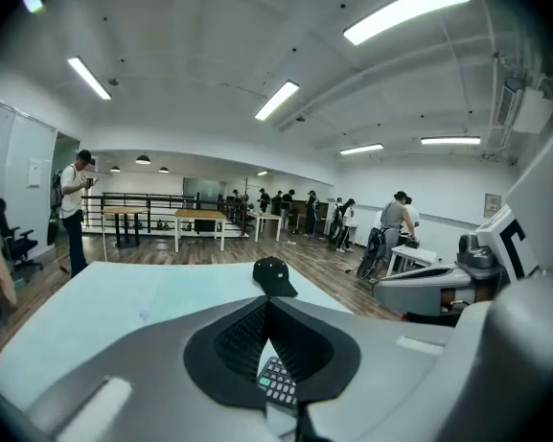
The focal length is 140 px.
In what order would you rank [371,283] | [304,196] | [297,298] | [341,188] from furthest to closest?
[304,196] → [341,188] → [371,283] → [297,298]

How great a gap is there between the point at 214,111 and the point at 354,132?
3707 millimetres

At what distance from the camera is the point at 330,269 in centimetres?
265.3

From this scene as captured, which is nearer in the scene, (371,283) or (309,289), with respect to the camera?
(309,289)

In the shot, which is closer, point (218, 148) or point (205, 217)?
point (205, 217)

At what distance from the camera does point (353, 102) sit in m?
2.307

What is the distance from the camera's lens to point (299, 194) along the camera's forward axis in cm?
669.0

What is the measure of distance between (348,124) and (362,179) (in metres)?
2.084

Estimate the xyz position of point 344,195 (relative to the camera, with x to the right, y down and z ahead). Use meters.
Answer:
(2.538, -0.973, 5.130)

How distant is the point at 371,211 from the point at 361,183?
1.004 meters

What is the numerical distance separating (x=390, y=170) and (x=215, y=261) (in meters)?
5.257

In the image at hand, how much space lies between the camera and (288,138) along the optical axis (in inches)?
165.38

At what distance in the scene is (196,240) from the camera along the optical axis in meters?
3.130

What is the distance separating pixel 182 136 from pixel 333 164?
5.072m

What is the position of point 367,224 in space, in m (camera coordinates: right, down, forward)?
(3.069, 0.112, 4.471)

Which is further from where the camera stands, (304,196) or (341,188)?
(304,196)

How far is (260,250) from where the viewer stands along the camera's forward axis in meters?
3.173

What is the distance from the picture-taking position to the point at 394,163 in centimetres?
360.5

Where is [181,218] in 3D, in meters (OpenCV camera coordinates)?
(-1.651, -0.060, 2.231)

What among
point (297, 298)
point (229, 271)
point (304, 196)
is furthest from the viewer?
point (304, 196)

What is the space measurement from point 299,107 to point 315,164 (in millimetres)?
2240

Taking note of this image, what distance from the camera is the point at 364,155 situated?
425.5 centimetres

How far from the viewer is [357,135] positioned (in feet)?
11.324
